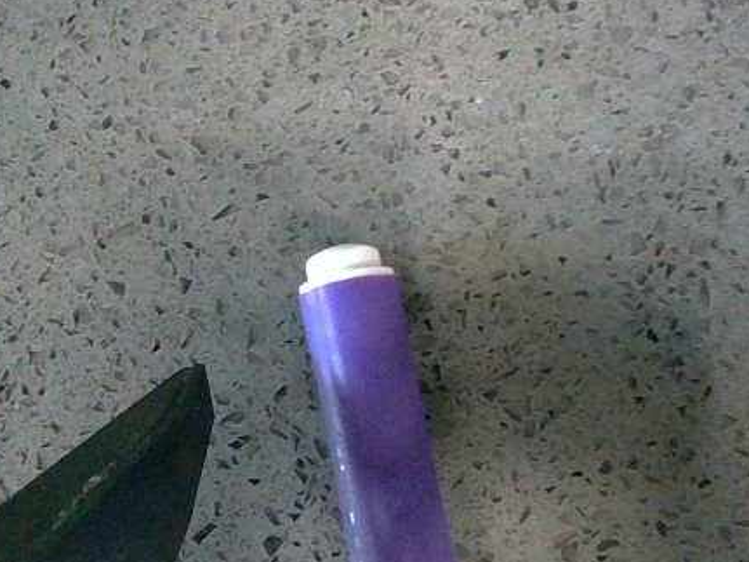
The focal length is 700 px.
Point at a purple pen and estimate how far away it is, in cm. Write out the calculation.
Location: (350, 296)
Endpoints: (335, 465), (430, 446)
Size in pixels = sqrt((430 - 335)^2 + (465 - 446)^2) = 97 px
Physical size: about 1.4 cm
Distance = focal length * physical size / size in pixels = 700 * 1.4 / 97 = 10.1 cm
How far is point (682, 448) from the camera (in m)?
0.11
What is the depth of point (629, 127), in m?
0.12
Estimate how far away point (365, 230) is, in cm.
11.8
